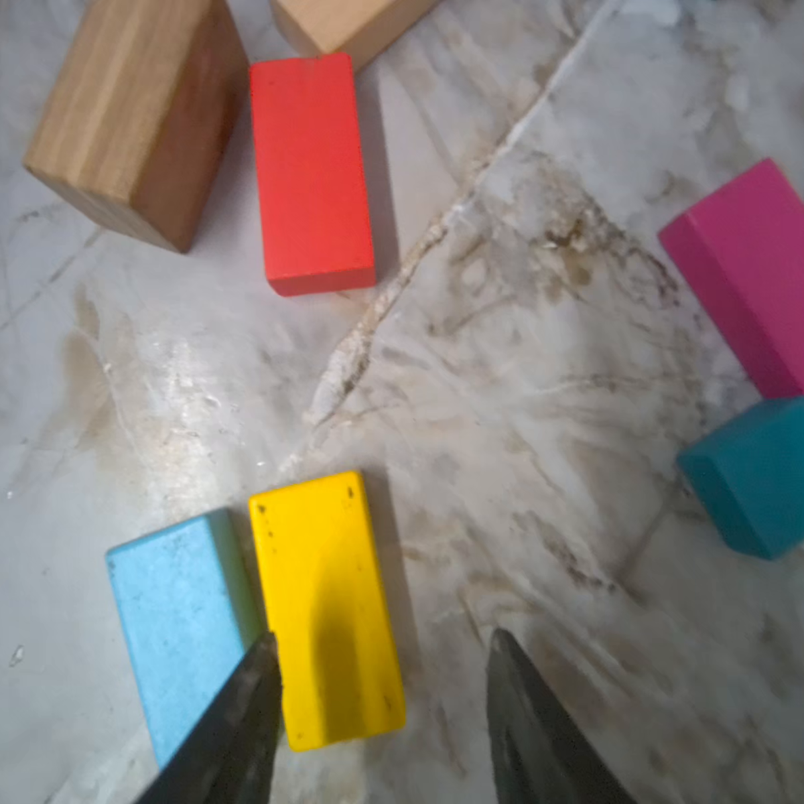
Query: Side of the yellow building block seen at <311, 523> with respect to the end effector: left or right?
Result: left
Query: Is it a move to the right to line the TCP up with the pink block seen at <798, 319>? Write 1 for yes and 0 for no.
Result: 1
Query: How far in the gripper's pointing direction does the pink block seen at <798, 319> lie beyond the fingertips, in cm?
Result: 5.1 cm
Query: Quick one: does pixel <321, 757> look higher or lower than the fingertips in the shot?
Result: lower
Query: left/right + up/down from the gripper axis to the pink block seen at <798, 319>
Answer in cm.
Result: right: 10.6 cm; up: 5.3 cm
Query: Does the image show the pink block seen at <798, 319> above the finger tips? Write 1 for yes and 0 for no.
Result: 1
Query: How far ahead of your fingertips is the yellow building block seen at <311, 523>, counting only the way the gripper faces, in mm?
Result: 27 mm
